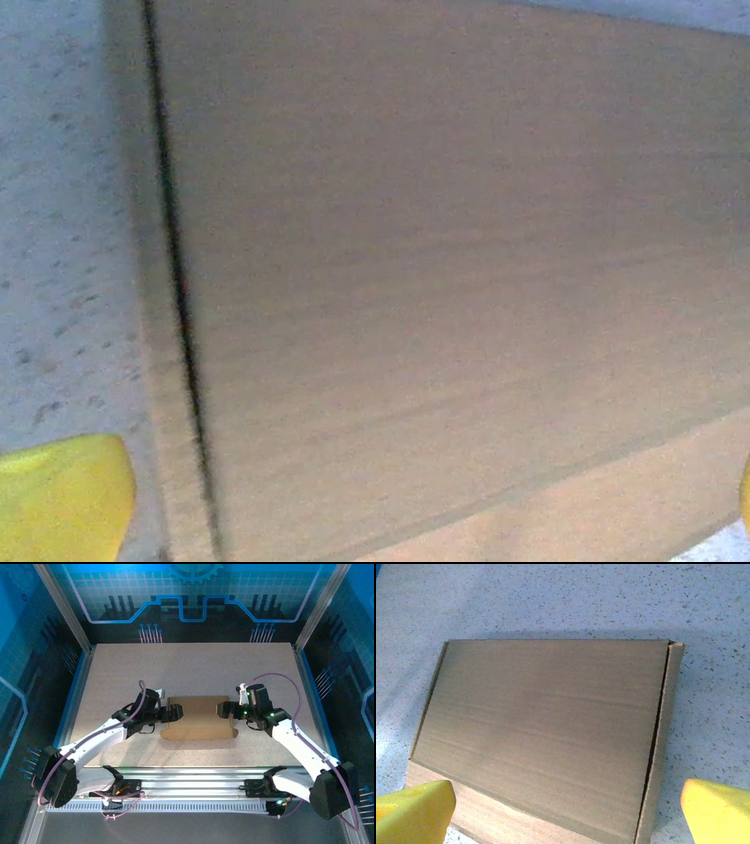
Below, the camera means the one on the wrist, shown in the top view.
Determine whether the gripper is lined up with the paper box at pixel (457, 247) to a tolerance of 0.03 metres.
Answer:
yep
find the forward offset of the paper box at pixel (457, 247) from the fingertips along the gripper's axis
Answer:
around 9.9 centimetres
